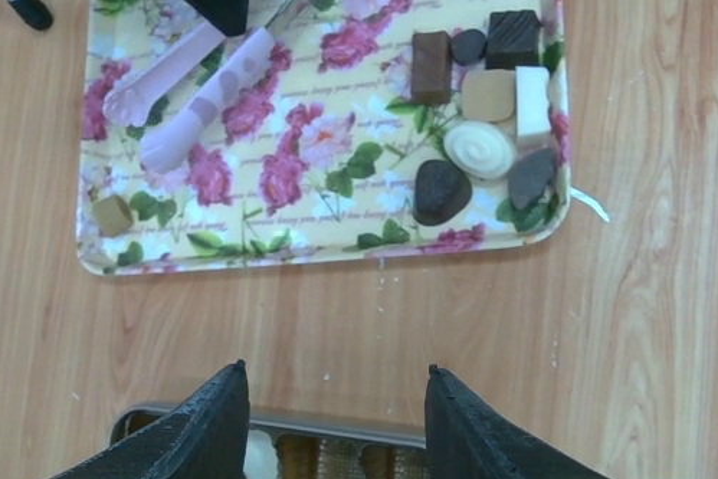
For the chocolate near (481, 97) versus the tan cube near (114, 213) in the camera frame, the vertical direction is up.
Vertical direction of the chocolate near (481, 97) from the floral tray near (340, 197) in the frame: up
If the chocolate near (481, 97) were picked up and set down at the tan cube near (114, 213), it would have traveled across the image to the left.
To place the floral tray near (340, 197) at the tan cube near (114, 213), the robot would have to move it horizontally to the left in the image.
